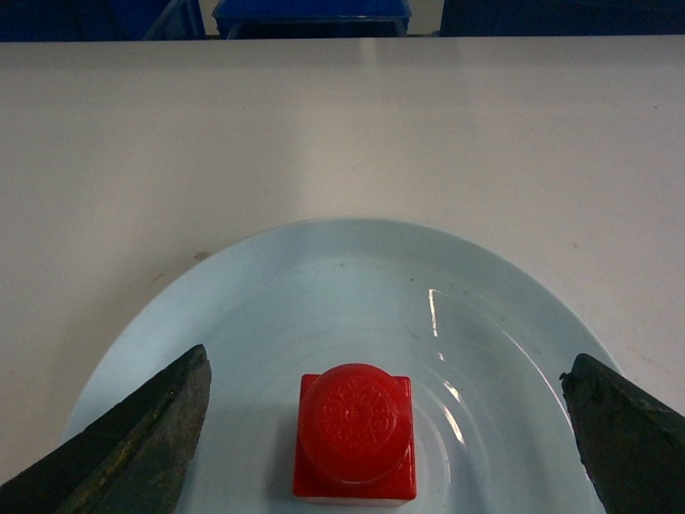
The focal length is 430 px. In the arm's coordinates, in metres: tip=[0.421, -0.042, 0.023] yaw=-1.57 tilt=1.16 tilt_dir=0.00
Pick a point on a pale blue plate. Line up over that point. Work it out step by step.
Pale blue plate: at (320, 290)
Spot straight below the gripper: (388, 365)
Gap right in the picture ≈ -0.022 m
Gap up in the picture ≈ 0.052 m
Picture right, in the arm's axes = (cos(yaw), sin(yaw)) = (cos(-1.57), sin(-1.57)) = (0.001, -1.000)
Picture up, in the arm's axes = (-sin(yaw), cos(yaw)) = (1.000, 0.001)
Move = gap right × picture right + gap up × picture up = -0.022 × (0.001, -1.000) + 0.052 × (1.000, 0.001) = (0.052, 0.022) m
Goal = tip + move = (0.421, -0.042) + (0.052, 0.022) = (0.473, -0.020) m
Length of the move = √(0.052² + 0.022²) = 0.056 m
Lined up before moving (within 0.02 m)? 0.056 ≥ 0.02, so no
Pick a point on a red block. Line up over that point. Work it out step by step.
Red block: at (354, 435)
Spot straight below the gripper: (388, 365)
Gap right in the picture ≈ -0.008 m
Gap up in the picture ≈ -0.017 m
Picture right, in the arm's axes = (cos(yaw), sin(yaw)) = (cos(-1.57), sin(-1.57)) = (0.001, -1.000)
Picture up, in the arm's axes = (-sin(yaw), cos(yaw)) = (1.000, 0.001)
Move = gap right × picture right + gap up × picture up = -0.008 × (0.001, -1.000) + (-0.017) × (1.000, 0.001) = (-0.017, 0.008) m
Goal = tip + move = (0.421, -0.042) + (-0.017, 0.008) = (0.404, -0.034) m
Length of the move = √((-0.017)² + 0.008²) = 0.019 m
Lined up before moving (within 0.02 m)? 0.019 < 0.02, so yes
